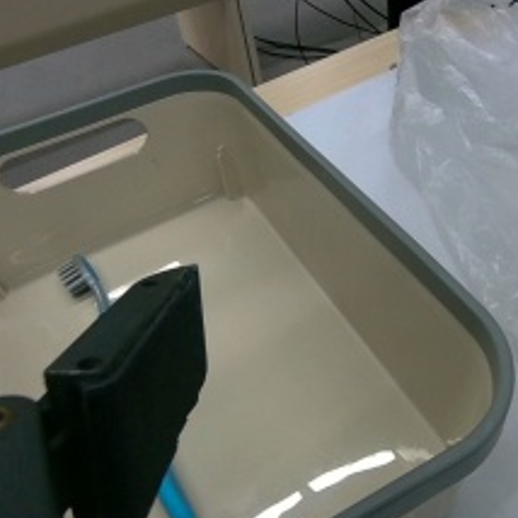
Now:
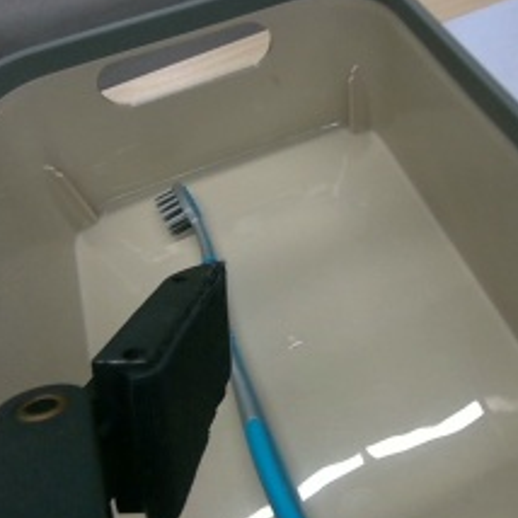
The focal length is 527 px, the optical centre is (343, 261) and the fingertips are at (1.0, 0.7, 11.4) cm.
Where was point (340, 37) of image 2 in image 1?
[203, 125]
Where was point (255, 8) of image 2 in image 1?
[129, 108]
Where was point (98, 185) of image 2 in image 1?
[4, 264]
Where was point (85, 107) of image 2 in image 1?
out of view
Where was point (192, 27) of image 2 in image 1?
[77, 126]
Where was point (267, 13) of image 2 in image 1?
[140, 111]
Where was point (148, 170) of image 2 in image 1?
[51, 248]
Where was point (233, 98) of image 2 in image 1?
[120, 180]
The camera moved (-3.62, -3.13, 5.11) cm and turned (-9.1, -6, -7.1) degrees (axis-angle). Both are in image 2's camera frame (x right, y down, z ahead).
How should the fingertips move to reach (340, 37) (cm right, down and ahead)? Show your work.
In image 1: (203, 125)
Lens distortion: small
Corrected for the turn = (203, 125) rotated by (9.1, 6, 7.1) degrees = (278, 21)
Disparity in x = 278 - 340 = -62 px
Pixels from centre = 278 - 343 = -65 px
Depth = (focal length · move right - pixels from centre · move ahead) / disparity = (527 · (-3.62) - (-65) · 5.11) / (-62) = (-1907.74 - (-332.15)) / (-62) = -1575.59 / (-62) = 25.4 cm
Right of the camera = (x - centre x) · depth / focal length = (340 - 343) · 25.4 / 527 = -0.1 cm
Down from the camera = (y - centre y) · depth / focal length = (37 - 261) · 25.4 / 527 = -10.8 cm
Offset = (right, down, depth) - fingertips = (-0.1, -10.8, 25.4) - (1.0, 0.7, 11.4) = (-1.1, -11.5, 14.0) cm
Would the fingertips close on that exact spot? no
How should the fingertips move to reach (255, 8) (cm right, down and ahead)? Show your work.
In image 1: (129, 108)
Lens distortion: small
Corrected for the turn = (129, 108) rotated by (9.1, 6, 7.1) degrees = (205, -4)
Disparity in x = 205 - 255 = -50 px
Pixels from centre = 205 - 343 = -138 px
Depth = (focal length · move right - pixels from centre · move ahead) / disparity = (527 · (-3.62) - (-138) · 5.11) / (-50) = (-1907.74 - (-705.18)) / (-50) = -1202.56 / (-50) = 24.1 cm
Right of the camera = (x - centre x) · depth / focal length = (255 - 343) · 24.1 / 527 = -4.0 cm
Down from the camera = (y - centre y) · depth / focal length = (8 - 261) · 24.1 / 527 = -11.6 cm
Offset = (right, down, depth) - fingertips = (-4.0, -11.6, 24.1) - (1.0, 0.7, 11.4) = (-5.0, -12.3, 12.7) cm
Would the fingertips close on that exact spot? no
